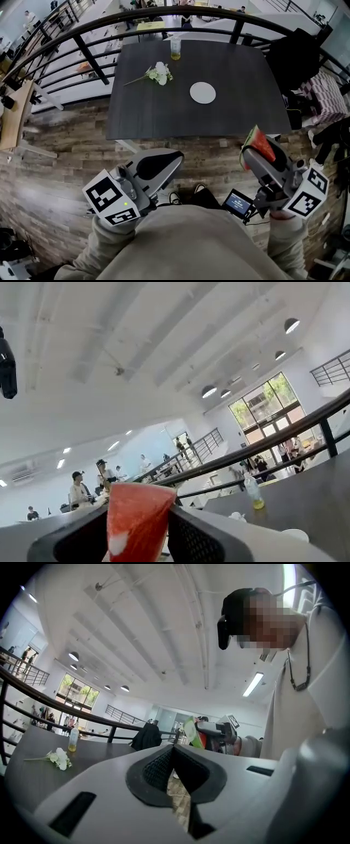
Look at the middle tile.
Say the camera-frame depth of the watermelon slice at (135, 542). about 64 mm
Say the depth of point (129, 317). about 2408 mm
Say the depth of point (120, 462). about 6032 mm
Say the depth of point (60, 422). about 2086 mm
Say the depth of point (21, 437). about 1413 mm
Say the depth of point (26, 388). about 1697 mm
